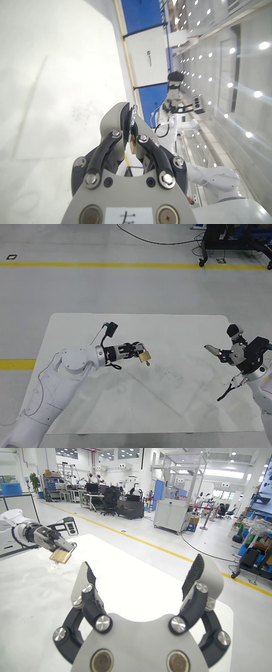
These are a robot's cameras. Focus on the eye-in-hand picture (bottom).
> Give me the range from the camera to point <116, 511>.
A) 4.69 meters
B) 1.17 meters
C) 9.37 meters
D) 2.35 meters
A
> Identify whichever of the lock at <60, 556> and point <158, 473> lies farther from the camera.
A) the lock at <60, 556>
B) point <158, 473>
B
> Tell me how far into the scene point <146, 458> sits, measured from the camera.
A) 11.18 meters
B) 6.19 meters
C) 20.18 meters
D) 3.43 meters
B
> Relative to the camera, is point <220, 596> farther off than point <121, 609>?
A) No
B) Yes
B
> Point <133, 477> — depth?
A) 2.08 meters
B) 4.00 meters
C) 1.08 meters
B
> What's the camera's distance to point <125, 594>?
A) 0.39 meters
B) 0.78 meters
A
> Give the 3D distance separating the lock at <60, 556> and point <146, 458>.
A) 8.61 meters
B) 13.20 meters
A
